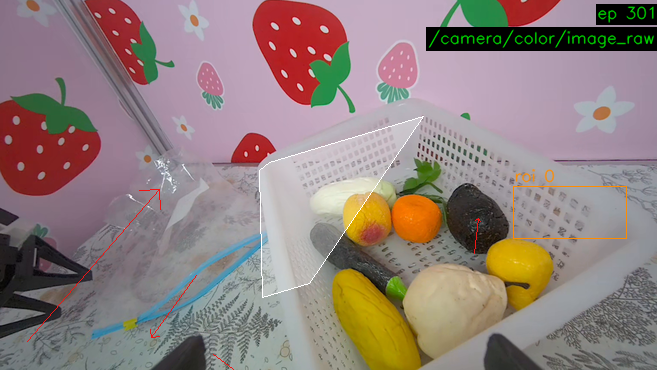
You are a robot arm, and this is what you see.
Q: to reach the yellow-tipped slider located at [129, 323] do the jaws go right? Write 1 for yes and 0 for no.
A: 0
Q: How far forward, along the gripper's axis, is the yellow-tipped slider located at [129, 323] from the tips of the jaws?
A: 21.5cm
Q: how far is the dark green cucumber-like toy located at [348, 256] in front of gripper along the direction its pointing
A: 20.6cm
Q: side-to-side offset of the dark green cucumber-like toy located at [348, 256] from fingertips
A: 0.7cm to the right
